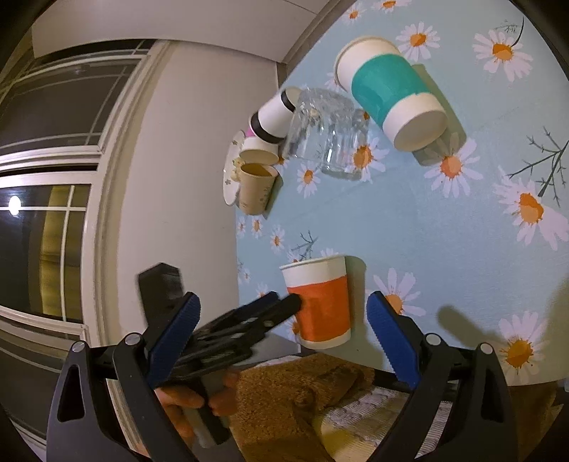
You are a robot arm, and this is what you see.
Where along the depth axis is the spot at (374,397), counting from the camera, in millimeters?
Around 394 millimeters
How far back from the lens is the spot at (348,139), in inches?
Around 9.3 inches
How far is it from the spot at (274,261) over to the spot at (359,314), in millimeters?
Around 214 millimeters
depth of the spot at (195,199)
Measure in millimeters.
Around 845 millimeters
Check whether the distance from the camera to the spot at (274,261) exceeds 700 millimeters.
No
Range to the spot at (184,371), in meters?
Around 0.140 meters
